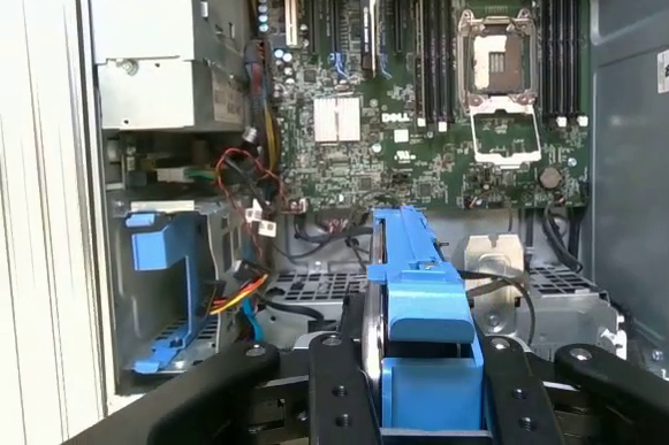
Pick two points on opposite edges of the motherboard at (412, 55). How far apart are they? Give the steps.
Real size ~ 30.8 cm
Edges: (272, 57), (588, 54)
Size in the image = sqrt((588 - 272)**2 + (57 - 54)**2) = 316 px
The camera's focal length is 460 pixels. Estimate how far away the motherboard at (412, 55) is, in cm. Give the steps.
Distance = focal length * real size / size in the image = 460 * 30.8 / 316 = 44.8 cm
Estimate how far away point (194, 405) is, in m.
0.089
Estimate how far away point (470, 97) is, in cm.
43.9
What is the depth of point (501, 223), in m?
0.470
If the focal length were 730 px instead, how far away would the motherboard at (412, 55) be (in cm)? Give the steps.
Distance = focal length * real size / size in the image = 730 * 30.8 / 316 = 71.2 cm
